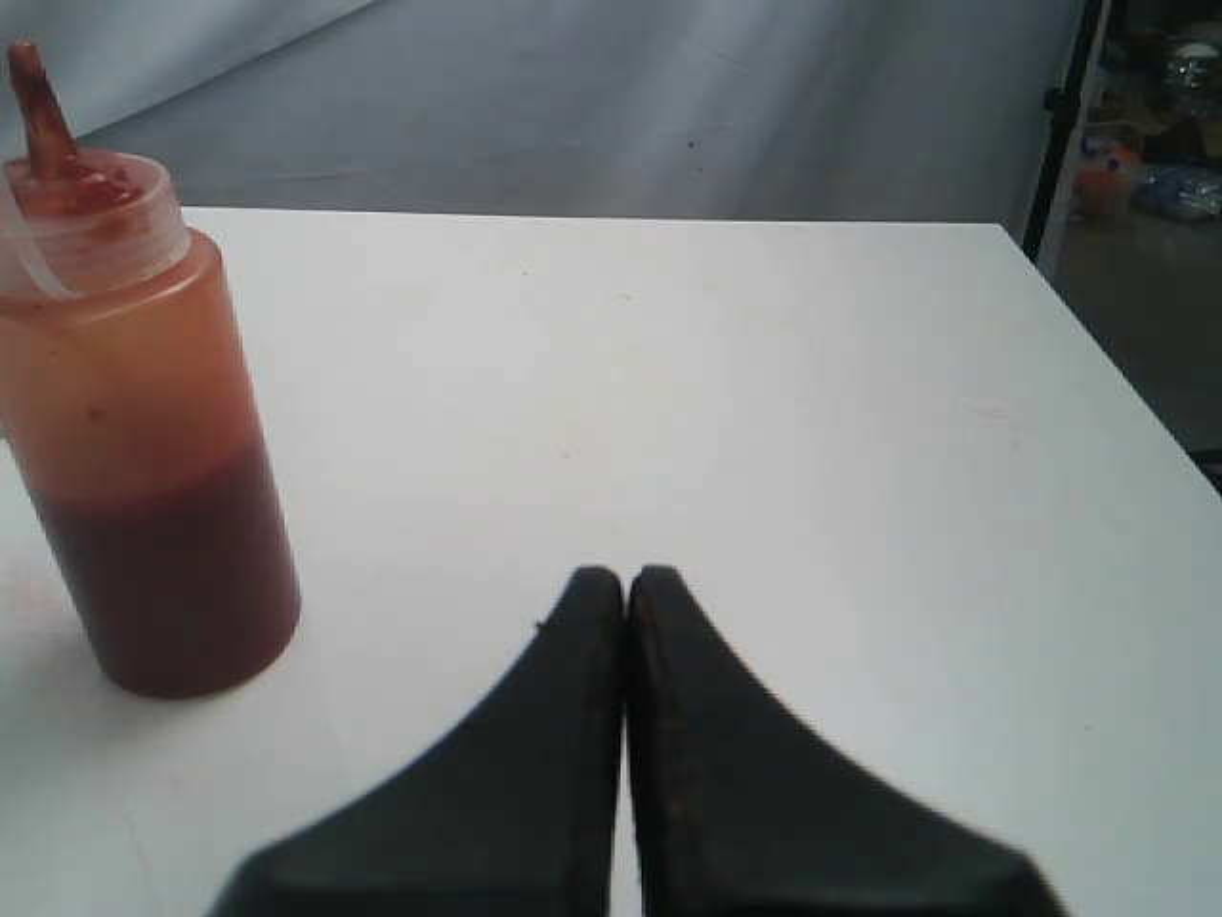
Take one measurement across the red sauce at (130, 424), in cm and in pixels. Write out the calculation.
Physical size ≈ 21.1 cm
Opposite edges: (50, 86), (194, 696)
Size in the image = √((194 - 50)² + (696 - 86)²) = 627 px
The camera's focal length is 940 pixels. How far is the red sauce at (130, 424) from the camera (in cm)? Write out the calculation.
Distance = focal length · physical size / size in the image = 940 · 21.1 / 627 = 31.6 cm
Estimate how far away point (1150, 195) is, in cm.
364.4
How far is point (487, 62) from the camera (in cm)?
121.0
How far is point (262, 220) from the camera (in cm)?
69.5
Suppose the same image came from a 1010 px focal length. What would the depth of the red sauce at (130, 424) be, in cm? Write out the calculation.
Distance = focal length · physical size / size in the image = 1010 · 21.1 / 627 = 34.0 cm
